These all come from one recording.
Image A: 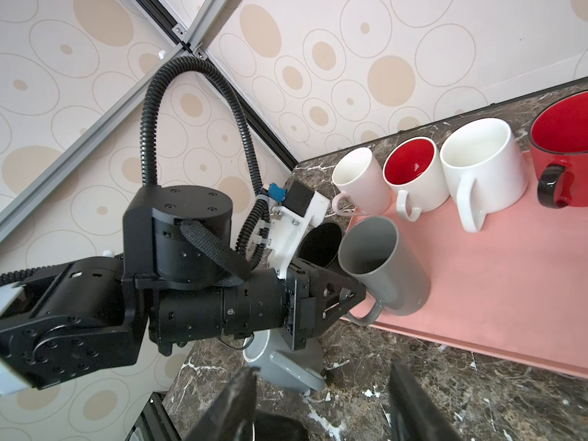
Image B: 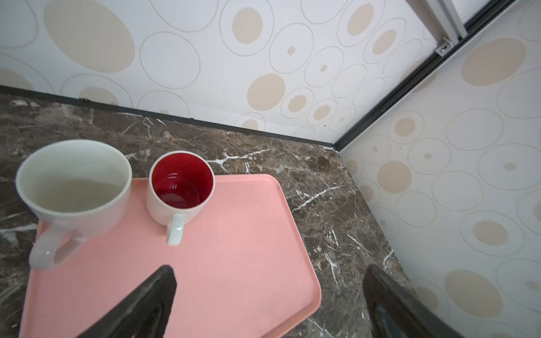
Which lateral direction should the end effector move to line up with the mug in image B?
Left
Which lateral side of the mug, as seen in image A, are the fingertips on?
Left
